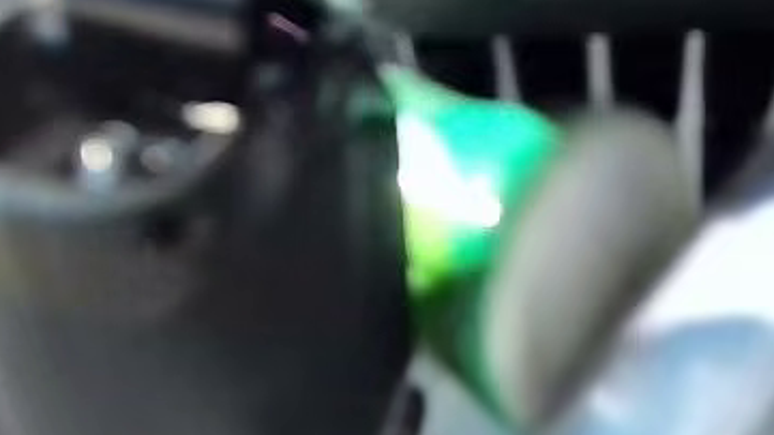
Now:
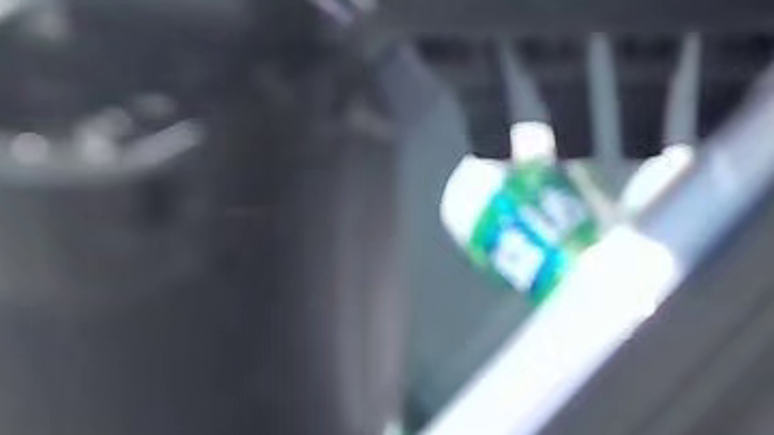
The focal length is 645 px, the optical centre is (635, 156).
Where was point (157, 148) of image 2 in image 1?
moved
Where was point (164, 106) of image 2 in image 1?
moved
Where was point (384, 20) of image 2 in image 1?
on the gripper
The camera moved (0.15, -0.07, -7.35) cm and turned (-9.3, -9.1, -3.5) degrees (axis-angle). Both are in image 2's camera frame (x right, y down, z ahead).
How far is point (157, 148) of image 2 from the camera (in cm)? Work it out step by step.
Match in image 1: it moved, so can't triangulate
Depth ≈ 5.3 cm
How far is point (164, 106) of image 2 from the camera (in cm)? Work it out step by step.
Match in image 1: it moved, so can't triangulate
Depth ≈ 5.5 cm
